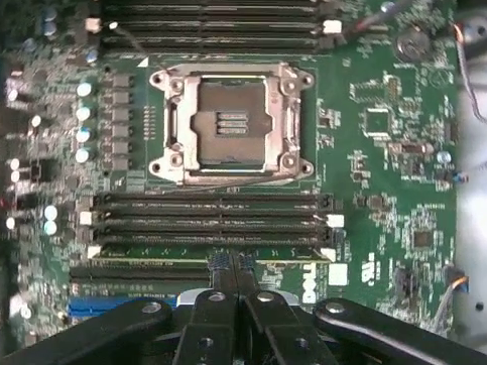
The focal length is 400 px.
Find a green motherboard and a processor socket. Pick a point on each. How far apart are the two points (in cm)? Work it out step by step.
Green motherboard: at (209, 120), depth ≈ 25.0 cm
Processor socket: at (231, 115), depth ≈ 25.2 cm
Difference in the image plane ≈ 1.4 cm
Depth difference = 25.2 - 25.0 = 0.2 cm
Total distance = sqrt(difference in the image plane^2 + depth difference^2) = sqrt(1.4^2 + 0.2^2) = 1.4 cm
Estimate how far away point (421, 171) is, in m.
0.251
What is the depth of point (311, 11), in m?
0.250
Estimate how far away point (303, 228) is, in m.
0.247
